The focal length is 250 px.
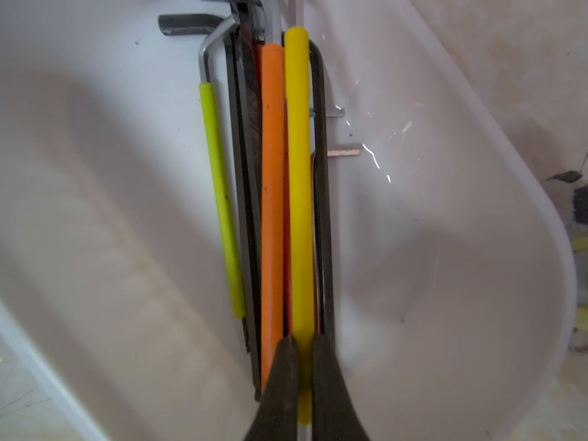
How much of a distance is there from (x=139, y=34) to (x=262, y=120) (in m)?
0.09

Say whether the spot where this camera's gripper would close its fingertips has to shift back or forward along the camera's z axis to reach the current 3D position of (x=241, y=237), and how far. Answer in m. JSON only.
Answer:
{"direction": "forward", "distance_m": 0.041}

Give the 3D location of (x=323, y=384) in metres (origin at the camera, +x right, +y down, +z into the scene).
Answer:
(0.009, 0.045, 0.073)

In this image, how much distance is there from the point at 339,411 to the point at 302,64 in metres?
0.11

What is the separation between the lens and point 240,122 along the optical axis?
0.442 feet

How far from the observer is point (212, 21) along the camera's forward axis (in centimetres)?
13.6

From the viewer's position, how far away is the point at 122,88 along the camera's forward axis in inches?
5.38

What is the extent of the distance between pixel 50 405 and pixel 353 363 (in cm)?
16.8

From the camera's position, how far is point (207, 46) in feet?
0.45

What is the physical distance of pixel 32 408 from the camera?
0.14 m

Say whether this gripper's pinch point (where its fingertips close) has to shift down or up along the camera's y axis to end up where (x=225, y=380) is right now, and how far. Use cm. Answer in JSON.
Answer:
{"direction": "down", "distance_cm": 3.3}

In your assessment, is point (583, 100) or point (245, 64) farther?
point (583, 100)

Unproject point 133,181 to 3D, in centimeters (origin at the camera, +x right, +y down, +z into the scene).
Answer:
(-8.6, -2.0, 13.5)

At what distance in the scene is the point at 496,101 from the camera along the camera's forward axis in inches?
6.45

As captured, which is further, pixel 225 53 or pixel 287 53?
pixel 225 53

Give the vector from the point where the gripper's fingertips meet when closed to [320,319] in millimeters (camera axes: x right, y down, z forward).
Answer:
(11, -2, 33)

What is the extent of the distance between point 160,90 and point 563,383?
0.30 metres

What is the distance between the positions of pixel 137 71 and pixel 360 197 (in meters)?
0.14

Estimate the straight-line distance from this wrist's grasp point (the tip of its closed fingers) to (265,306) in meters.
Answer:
0.03

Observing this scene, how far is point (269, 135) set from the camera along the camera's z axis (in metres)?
0.11

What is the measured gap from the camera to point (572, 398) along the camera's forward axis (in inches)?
6.19

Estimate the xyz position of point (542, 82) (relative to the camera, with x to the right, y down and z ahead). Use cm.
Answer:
(17.4, -9.0, 16.8)

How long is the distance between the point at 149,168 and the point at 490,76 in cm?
22.6

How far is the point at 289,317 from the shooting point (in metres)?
0.11

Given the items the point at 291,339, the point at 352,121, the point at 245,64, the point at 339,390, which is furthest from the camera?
the point at 352,121

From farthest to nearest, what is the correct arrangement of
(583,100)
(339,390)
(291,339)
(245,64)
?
1. (583,100)
2. (245,64)
3. (291,339)
4. (339,390)
